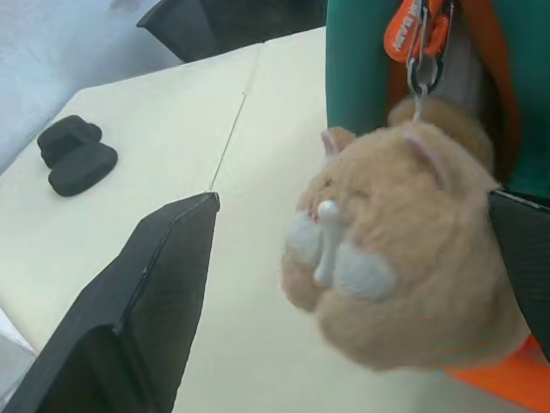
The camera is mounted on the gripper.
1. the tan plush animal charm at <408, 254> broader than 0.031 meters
Yes
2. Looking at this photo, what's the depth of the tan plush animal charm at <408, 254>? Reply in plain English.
Depth: 0.091 meters.
